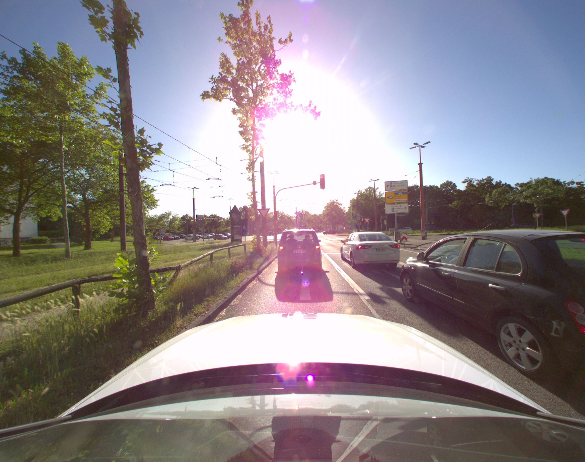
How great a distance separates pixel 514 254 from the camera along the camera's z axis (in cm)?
257

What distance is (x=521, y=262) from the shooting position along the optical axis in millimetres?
2455

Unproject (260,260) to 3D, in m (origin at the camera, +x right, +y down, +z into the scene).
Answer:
(-1.68, 1.43, 10.17)

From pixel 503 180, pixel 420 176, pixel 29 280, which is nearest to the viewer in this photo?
pixel 29 280

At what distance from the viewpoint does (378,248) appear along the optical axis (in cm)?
820

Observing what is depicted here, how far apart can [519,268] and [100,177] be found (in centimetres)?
2913

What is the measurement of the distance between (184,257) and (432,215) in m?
68.7

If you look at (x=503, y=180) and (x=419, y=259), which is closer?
(x=419, y=259)

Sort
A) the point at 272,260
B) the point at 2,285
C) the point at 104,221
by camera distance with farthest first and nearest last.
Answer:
the point at 104,221, the point at 272,260, the point at 2,285

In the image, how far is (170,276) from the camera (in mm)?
4017

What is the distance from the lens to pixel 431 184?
64582mm

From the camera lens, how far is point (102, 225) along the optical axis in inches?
1266

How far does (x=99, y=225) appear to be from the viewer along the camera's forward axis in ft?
107

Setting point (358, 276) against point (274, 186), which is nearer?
point (358, 276)

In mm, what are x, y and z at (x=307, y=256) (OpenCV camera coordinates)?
(393, 982, 8067)

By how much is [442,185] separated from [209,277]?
7862 cm

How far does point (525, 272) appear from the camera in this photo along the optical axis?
7.91 ft

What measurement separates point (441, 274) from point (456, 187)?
76.2m

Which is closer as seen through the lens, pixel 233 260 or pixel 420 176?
pixel 233 260

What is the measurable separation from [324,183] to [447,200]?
188ft

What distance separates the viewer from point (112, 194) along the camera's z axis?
2288 centimetres

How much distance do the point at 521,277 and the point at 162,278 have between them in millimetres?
4980

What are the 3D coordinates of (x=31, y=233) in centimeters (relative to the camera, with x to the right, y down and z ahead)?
(-4770, 74, 3932)
